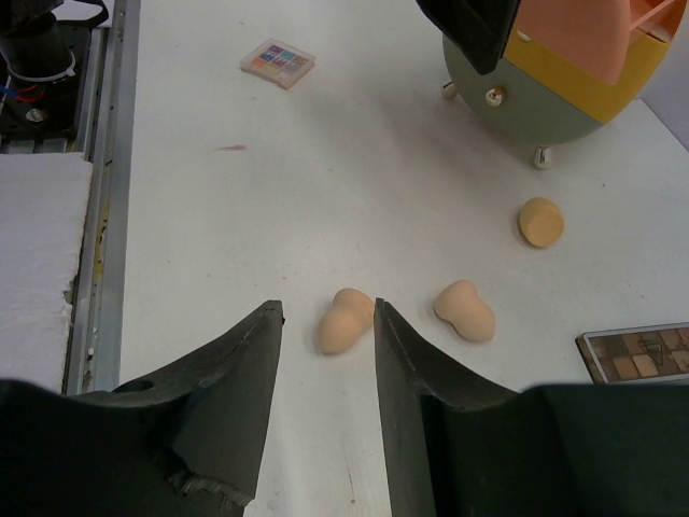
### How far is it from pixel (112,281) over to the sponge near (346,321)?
My estimate is 20.4 cm.

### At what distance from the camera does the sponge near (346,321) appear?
32.8 cm, roughly.

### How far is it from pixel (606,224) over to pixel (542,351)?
Approximately 19.6 cm.

